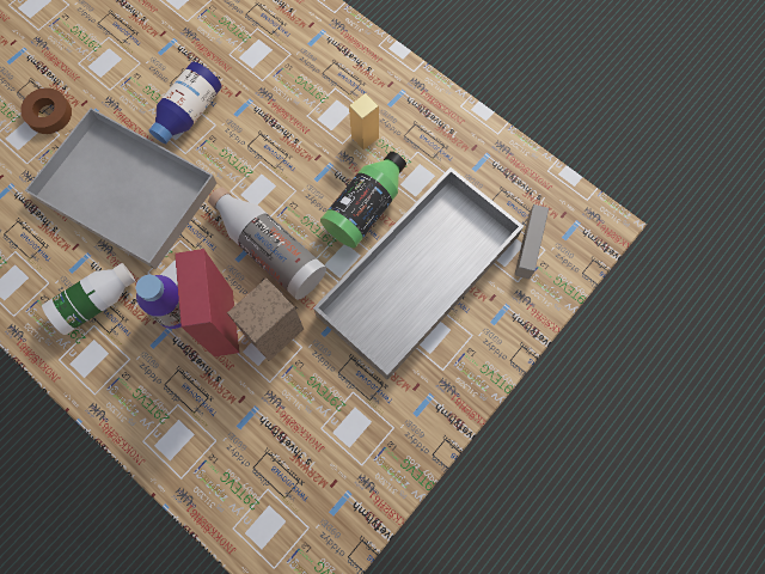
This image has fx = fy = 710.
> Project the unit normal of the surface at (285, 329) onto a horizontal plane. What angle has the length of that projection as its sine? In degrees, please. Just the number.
90
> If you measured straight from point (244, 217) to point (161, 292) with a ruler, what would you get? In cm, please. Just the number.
15.1
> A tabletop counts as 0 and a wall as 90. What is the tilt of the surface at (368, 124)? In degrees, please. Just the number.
90
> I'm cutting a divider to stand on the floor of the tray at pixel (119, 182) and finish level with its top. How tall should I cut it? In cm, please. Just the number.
2.5
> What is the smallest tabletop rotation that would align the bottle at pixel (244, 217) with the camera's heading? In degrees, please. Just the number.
47
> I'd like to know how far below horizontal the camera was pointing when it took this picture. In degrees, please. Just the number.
73
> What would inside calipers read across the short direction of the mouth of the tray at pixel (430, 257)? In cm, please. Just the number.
12.1
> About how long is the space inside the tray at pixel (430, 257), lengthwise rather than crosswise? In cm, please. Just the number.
26.4
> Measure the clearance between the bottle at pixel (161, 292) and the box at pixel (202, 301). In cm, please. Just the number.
2.3
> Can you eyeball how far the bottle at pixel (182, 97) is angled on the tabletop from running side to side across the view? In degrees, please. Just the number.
58
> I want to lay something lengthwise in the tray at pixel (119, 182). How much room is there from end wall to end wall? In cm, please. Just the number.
20.7
